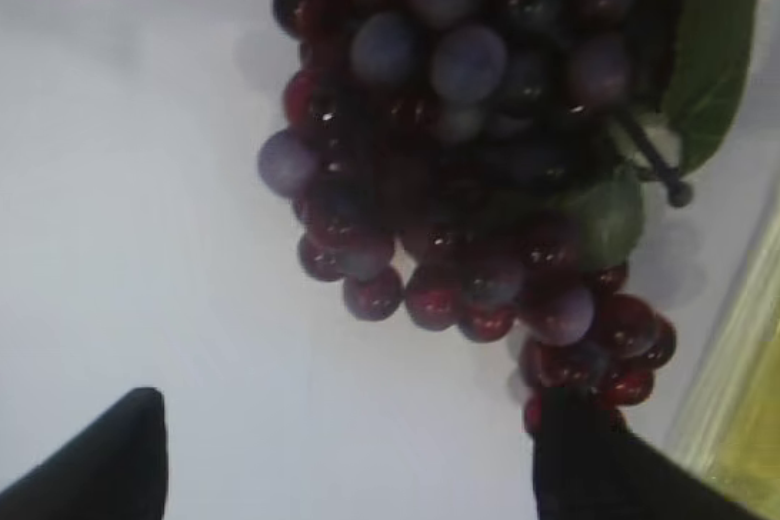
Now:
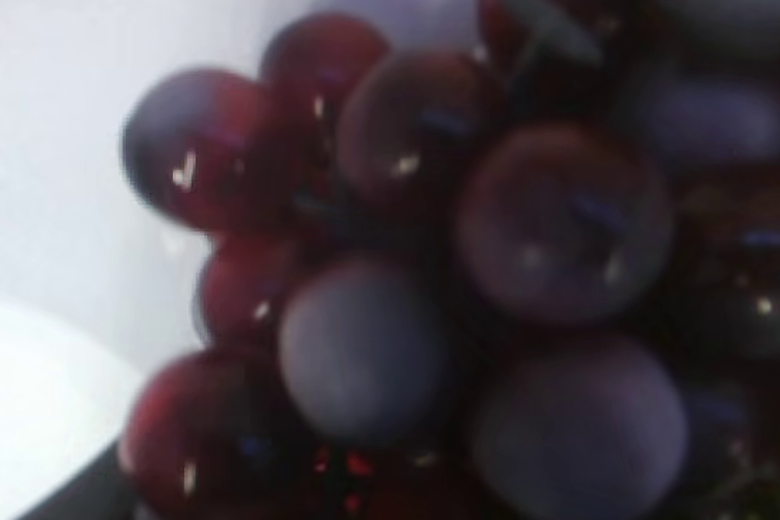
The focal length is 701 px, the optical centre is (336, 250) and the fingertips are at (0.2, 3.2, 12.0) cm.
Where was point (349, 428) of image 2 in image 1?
[376, 76]
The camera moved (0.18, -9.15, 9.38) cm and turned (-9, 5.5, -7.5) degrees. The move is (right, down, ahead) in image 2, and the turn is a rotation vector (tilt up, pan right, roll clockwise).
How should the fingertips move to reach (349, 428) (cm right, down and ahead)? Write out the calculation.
Match in image 1: (376, 76)
Lens distortion: small
Corrected for the turn = (376, 76) rotated by (9, -5.5, 7.5) degrees = (340, -43)
Shift in y = -43 − 428 = -471 px
Pixels from centre = -43 − 250 = -293 px
Depth = (focal length × move down − pixels from centre × move ahead) / shift = (701 × (-9.15) − (-293) × 9.38) / (-471) = (-6414.15 − (-2748.34)) / (-471) = -3665.81 / (-471) = 7.8 cm
Right of the camera = (x − centre x) × depth / focal length = (349 − 336) × 7.8 / 701 = 0.1 cm
Down from the camera = (y − centre y) × depth / focal length = (428 − 250) × 7.8 / 701 = 2.0 cm
Offset = (right, down, depth) − fingertips = (0.1, 2.0, 7.8) − (0.2, 3.2, 12.0) = (-0.1, -1.2, -4.2) cm
Would the fingertips close on that exact spot? no
